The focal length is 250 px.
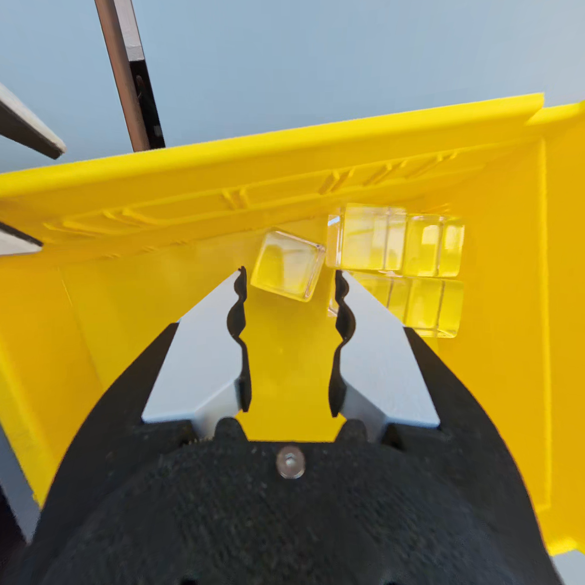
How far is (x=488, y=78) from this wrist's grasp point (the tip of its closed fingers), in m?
0.20

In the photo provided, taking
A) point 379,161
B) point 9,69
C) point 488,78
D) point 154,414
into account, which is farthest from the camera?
point 488,78

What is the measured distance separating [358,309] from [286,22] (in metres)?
0.20

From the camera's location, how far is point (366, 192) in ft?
0.45

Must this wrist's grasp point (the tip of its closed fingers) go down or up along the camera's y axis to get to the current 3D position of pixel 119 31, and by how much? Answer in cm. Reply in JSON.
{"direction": "up", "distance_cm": 15.2}

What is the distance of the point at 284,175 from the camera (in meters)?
0.10

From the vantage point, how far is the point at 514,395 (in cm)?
14.7

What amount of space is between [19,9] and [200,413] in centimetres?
25.2

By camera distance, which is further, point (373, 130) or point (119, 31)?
point (119, 31)

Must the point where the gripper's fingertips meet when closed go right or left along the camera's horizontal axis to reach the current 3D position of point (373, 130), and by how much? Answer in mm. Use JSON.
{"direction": "right", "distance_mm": 26}

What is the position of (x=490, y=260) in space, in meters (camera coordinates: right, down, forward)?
(0.116, -0.019, 0.144)

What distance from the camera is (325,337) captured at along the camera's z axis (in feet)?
0.64

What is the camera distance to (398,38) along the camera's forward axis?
0.17 m

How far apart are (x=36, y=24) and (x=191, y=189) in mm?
173

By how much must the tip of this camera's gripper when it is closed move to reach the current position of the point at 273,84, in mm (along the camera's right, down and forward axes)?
(-13, -125, 12)

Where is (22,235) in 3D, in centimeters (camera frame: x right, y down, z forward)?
(-8.6, -1.8, 7.9)

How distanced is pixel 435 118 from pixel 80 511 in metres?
0.13

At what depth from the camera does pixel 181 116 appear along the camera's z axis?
161 millimetres

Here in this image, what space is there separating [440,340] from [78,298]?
10.73 inches

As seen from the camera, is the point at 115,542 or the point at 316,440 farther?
the point at 316,440

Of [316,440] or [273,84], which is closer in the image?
[273,84]

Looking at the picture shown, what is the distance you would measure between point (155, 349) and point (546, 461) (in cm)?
20.8

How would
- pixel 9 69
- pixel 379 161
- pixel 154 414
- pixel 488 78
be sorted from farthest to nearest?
1. pixel 488 78
2. pixel 9 69
3. pixel 379 161
4. pixel 154 414

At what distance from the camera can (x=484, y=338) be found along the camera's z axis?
158 mm

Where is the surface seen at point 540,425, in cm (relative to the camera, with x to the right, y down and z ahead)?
(13.7, 7.4, 13.6)

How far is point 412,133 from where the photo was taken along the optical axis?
0.08 m

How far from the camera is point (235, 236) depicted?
17.4 cm
